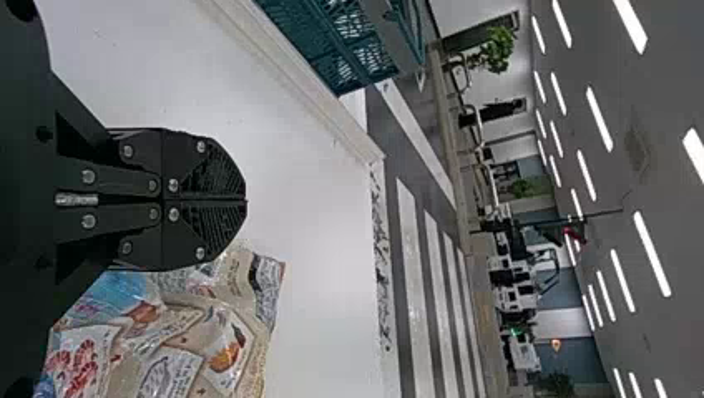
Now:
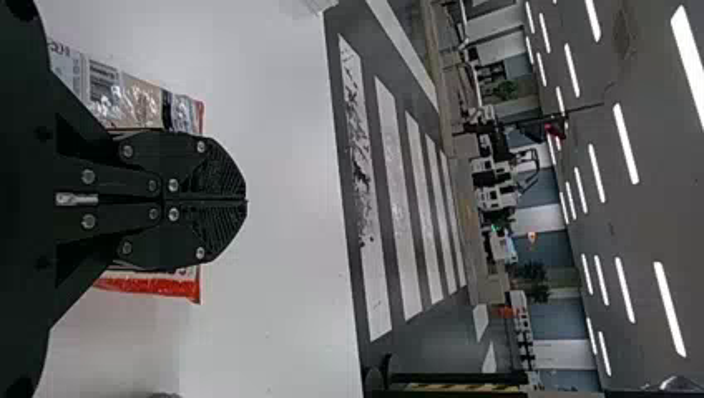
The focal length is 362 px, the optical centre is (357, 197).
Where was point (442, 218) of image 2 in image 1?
[460, 320]
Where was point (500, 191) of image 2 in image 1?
[519, 291]
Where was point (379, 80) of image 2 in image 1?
[400, 181]
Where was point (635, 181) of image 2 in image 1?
[666, 294]
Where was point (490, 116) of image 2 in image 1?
[506, 215]
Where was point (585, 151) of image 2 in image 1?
[607, 255]
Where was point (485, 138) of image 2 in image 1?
[502, 236]
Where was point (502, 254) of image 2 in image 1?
[524, 363]
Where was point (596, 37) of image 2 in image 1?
[609, 147]
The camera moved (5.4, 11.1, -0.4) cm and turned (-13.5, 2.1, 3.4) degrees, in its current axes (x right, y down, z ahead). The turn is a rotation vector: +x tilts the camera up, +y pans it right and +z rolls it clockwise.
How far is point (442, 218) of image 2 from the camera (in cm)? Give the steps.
Match in image 1: (460, 320)
Lens distortion: small
Without the rotation = (460, 320) rotated by (13.5, -2.1, -3.4) degrees = (446, 224)
Shift in y = 224 - 218 = 6 px, too small to triangulate
Estimated depth: about 518.4 cm
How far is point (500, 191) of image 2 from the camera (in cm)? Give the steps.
Match in image 1: (519, 291)
Lens distortion: small
Without the rotation = (519, 291) rotated by (13.5, -2.1, -3.4) degrees = (501, 194)
Shift in y = 194 - 191 = 3 px, too small to triangulate
Estimated depth: about 925.5 cm
